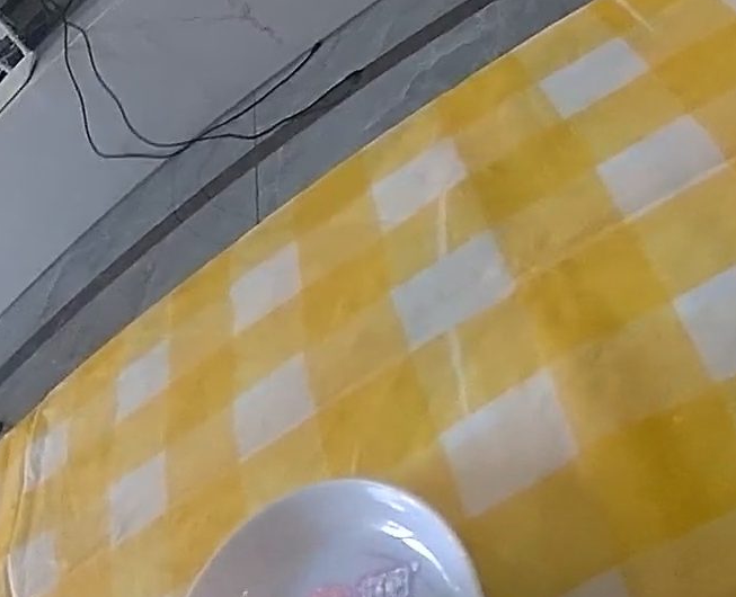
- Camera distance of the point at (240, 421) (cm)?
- 25.7 centimeters
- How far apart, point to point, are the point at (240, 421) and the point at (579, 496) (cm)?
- 12.1 centimeters
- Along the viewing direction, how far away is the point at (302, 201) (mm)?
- 313 millimeters
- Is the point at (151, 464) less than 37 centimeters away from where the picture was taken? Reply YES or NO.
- YES
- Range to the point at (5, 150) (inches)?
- 58.2 inches
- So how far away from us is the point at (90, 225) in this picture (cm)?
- 161.3 centimeters
